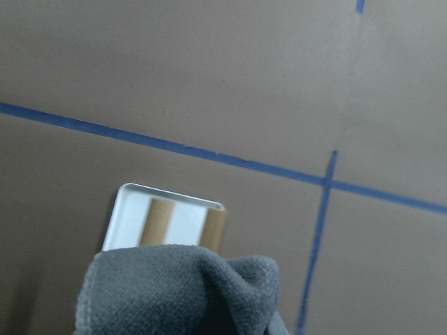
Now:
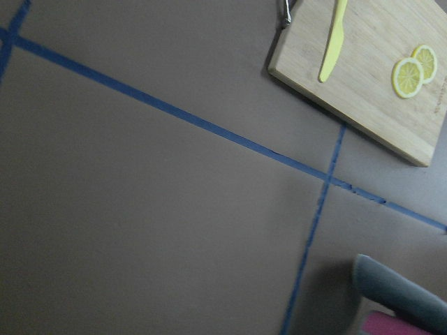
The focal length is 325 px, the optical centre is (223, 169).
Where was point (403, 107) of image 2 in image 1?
out of view
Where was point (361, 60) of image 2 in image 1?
out of view
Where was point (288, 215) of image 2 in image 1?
out of view
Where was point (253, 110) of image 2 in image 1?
out of view
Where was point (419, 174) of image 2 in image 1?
out of view
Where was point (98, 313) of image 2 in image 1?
out of view
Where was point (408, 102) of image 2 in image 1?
out of view
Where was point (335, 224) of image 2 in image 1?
out of view
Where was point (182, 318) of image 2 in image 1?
out of view
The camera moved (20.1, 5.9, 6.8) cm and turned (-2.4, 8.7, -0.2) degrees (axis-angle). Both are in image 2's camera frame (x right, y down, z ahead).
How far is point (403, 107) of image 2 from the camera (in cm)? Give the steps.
In image 1: out of view, so can't triangulate
Depth by eye ≈ 45.6 cm
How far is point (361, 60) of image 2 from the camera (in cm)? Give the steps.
In image 1: out of view, so can't triangulate
Depth by eye ≈ 42.7 cm
